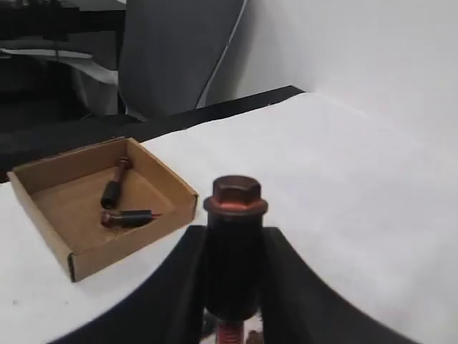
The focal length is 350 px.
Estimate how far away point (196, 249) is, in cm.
9.6
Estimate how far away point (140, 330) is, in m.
0.06
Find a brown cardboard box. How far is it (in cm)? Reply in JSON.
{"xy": [59, 188], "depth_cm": 45.3}
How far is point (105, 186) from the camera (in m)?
0.47
